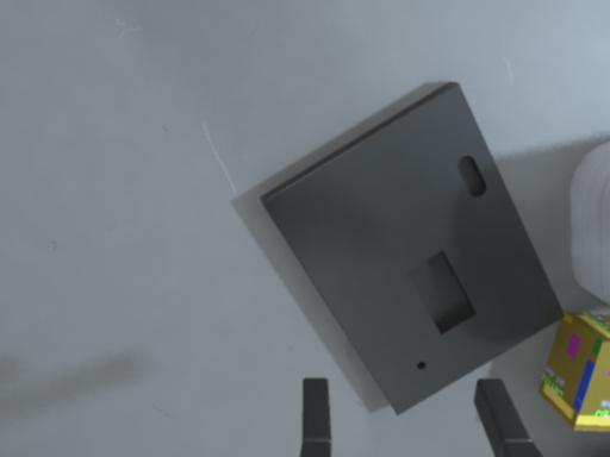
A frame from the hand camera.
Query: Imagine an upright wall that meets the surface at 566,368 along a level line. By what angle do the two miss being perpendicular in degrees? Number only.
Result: 90
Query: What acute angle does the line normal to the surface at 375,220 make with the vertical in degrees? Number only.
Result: 0
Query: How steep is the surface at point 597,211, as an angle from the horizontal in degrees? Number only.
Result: 90
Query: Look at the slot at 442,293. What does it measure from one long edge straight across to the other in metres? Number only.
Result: 0.02
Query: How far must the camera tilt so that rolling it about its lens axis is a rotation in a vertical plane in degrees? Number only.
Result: 71
